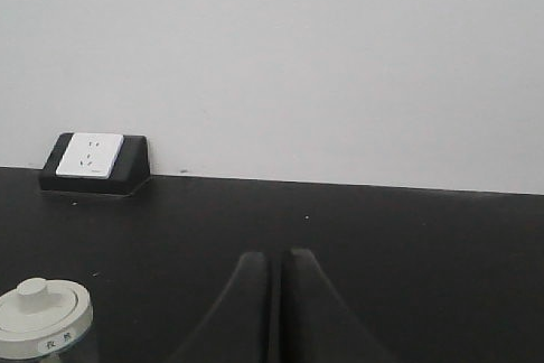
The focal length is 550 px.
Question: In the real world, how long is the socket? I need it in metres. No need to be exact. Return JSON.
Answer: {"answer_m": 0.16}

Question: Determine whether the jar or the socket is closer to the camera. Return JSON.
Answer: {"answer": "jar"}

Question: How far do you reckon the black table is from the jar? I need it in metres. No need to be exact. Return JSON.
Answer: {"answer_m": 0.47}

